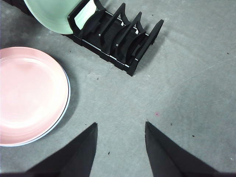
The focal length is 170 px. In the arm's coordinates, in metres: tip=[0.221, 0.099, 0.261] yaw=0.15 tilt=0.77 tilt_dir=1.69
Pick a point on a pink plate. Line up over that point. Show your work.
Pink plate: pixel (30, 96)
Spot straight below the gripper: (116, 147)
Error right in the picture ≈ -0.188 m
Error up in the picture ≈ 0.102 m
Picture right, in the arm's axes = (cos(yaw), sin(yaw)) = (cos(0.15), sin(0.15)) = (0.989, 0.149)
Picture up, in the arm's axes = (-sin(yaw), cos(yaw)) = (-0.149, 0.989)
Move = error right × picture right + error up × picture up = -0.188 × (0.989, 0.149) + 0.102 × (-0.149, 0.989) = (-0.201, 0.073) m
Target = tip + move = (0.221, 0.099) + (-0.201, 0.073) = (0.020, 0.172) m
Distance to move = √((-0.201)² + 0.073²) = 0.214 m
Lined up before moving (within 0.02 m)? 0.214 ≥ 0.02, so no
